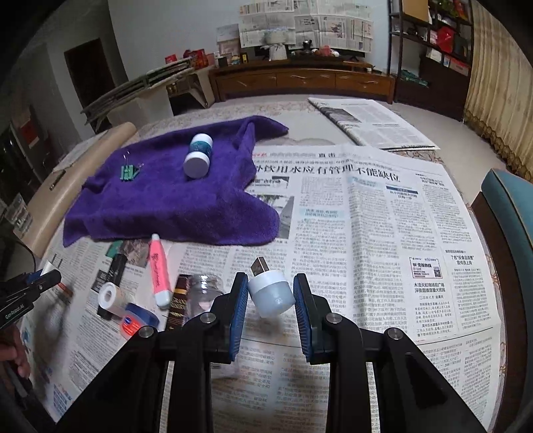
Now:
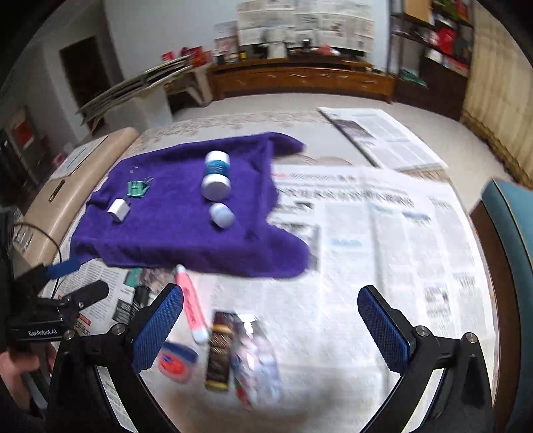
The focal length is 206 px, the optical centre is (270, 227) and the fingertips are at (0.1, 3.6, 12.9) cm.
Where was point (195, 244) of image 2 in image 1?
[166, 209]
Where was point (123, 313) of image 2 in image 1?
[100, 282]
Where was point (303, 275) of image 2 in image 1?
[273, 243]
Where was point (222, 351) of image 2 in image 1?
[179, 315]
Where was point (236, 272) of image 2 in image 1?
[204, 238]
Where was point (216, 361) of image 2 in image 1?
[172, 326]
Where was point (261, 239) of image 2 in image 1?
[226, 201]
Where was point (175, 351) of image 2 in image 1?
[135, 313]
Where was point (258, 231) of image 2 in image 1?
[223, 193]
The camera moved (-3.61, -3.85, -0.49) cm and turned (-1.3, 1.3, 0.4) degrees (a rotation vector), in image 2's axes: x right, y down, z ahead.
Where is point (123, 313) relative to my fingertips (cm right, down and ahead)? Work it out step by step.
In image 1: (100, 282)
Lens distortion: too large to triangulate
Depth ≈ 18.5 cm
Right of the camera ≈ -17.8 cm
Down from the camera ≈ 10.4 cm
From the fingertips = (right, down, depth) - fingertips = (-17.8, 10.4, 18.5) - (0.1, 3.6, 12.9) = (-17.9, 6.8, 5.6) cm
Between the fingers? no
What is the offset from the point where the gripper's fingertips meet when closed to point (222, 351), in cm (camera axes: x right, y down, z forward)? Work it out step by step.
In image 1: (179, 315)
Lens distortion: too large to triangulate
Depth ≈ 15.3 cm
Right of the camera ≈ -4.2 cm
Down from the camera ≈ 10.9 cm
From the fingertips = (right, down, depth) - fingertips = (-4.2, 10.9, 15.3) - (0.1, 3.6, 12.9) = (-4.3, 7.3, 2.4) cm
Between the fingers? no
